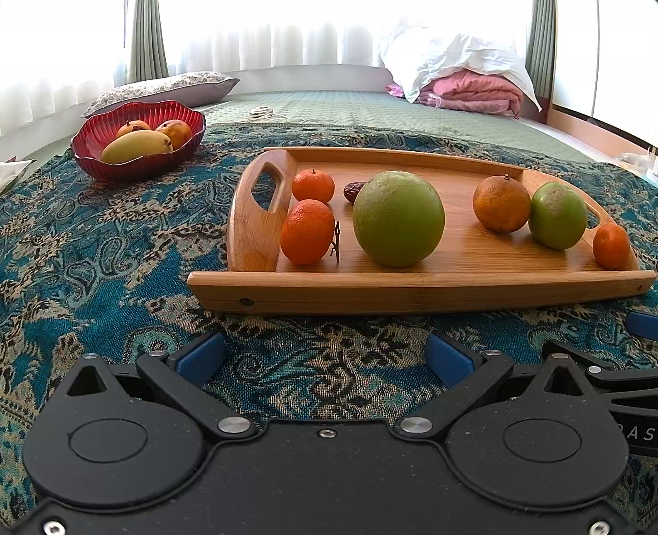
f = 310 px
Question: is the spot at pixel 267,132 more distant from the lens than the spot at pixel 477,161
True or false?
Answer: True

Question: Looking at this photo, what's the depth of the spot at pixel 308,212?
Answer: From the viewpoint of this photo, the spot at pixel 308,212 is 17.7 cm away.

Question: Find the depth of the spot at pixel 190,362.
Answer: Looking through the camera, the spot at pixel 190,362 is about 10.4 cm away.

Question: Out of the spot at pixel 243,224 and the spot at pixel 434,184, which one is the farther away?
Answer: Between the spot at pixel 243,224 and the spot at pixel 434,184, the more distant from the lens is the spot at pixel 434,184.

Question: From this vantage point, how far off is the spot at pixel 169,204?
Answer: The z-distance from the camera to the spot at pixel 169,204 is 28.0 cm.

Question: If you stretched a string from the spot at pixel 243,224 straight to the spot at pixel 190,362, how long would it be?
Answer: Going straight from the spot at pixel 243,224 to the spot at pixel 190,362 covers 10.6 cm.

